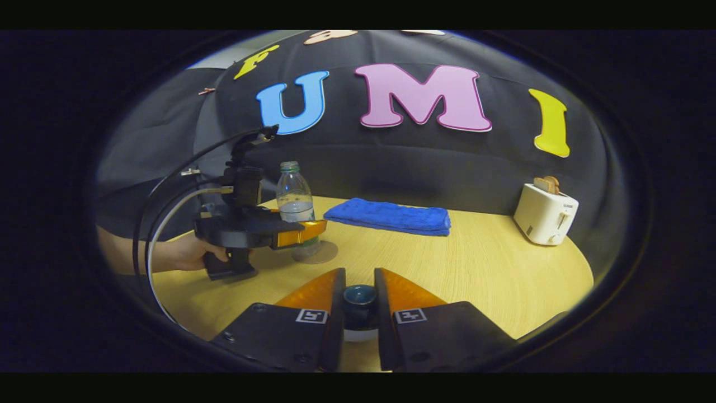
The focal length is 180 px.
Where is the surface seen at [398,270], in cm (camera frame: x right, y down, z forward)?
(7.9, 10.6, 32.2)

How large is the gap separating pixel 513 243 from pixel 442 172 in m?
0.318

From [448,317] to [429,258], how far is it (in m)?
0.303

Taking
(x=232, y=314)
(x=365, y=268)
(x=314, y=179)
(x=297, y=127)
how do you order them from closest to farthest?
(x=232, y=314)
(x=365, y=268)
(x=297, y=127)
(x=314, y=179)

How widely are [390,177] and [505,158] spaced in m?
0.394

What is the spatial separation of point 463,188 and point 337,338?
0.592 m

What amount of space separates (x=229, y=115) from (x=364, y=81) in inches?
28.14

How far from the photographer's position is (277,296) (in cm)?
26.0

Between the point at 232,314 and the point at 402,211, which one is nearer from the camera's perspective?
the point at 232,314

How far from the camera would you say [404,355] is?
0.150 ft

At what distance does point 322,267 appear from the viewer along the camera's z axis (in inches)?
13.39

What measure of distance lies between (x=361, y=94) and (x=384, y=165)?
10.73 inches

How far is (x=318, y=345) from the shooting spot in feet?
0.168

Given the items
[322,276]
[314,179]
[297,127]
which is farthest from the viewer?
[314,179]

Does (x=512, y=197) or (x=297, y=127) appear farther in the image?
(x=297, y=127)

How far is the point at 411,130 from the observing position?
455 mm

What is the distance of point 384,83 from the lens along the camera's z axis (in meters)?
0.381

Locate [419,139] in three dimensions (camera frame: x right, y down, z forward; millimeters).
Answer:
(186, -262, 466)

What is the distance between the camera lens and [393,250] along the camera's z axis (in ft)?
1.262

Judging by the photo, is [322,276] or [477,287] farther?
[477,287]

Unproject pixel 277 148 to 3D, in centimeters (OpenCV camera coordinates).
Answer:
(-32.1, -33.1, 66.2)

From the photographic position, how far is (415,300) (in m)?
0.092

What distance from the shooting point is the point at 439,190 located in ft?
1.792
